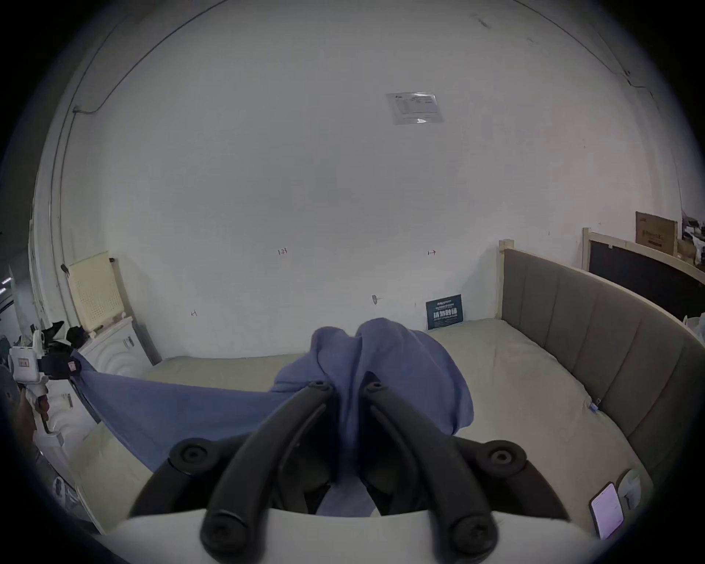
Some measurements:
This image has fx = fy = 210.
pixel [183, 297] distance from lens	35.6 inches.
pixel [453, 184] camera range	29.0 inches.
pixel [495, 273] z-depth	32.2 inches.
